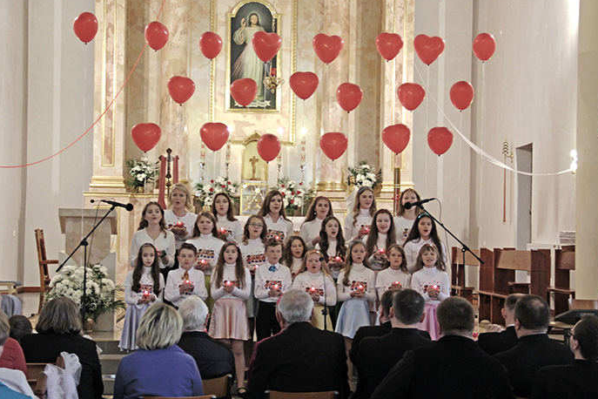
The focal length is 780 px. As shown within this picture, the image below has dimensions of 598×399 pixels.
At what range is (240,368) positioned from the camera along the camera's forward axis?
6943mm

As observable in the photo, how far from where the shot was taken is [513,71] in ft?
43.8

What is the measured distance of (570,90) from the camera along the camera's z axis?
35.6 feet

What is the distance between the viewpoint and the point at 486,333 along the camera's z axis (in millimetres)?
4975

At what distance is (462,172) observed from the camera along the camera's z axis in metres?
15.0

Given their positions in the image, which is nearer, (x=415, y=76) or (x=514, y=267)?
(x=514, y=267)

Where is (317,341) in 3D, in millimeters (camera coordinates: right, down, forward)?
(104, 807, 4420)

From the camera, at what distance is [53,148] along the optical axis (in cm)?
1452

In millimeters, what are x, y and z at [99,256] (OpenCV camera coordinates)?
(-2372, 678, 9196)

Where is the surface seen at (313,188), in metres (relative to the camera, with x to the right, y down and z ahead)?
(0.29, -0.21, 15.01)

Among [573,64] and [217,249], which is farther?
[573,64]

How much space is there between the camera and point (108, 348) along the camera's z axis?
7772mm

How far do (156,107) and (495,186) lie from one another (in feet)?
21.4

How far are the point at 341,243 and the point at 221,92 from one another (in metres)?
7.88

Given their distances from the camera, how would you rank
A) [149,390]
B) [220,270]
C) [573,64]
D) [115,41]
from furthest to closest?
[115,41], [573,64], [220,270], [149,390]

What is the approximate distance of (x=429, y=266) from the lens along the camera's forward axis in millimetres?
7278

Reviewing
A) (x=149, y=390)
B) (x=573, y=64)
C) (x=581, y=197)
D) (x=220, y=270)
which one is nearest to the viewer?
(x=149, y=390)

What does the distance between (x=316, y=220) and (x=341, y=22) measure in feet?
22.7

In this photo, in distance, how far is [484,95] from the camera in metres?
14.8

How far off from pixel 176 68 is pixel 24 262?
4586 mm

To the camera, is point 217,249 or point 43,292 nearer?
point 217,249

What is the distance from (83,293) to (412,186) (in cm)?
796

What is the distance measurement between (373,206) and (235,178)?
21.8 ft
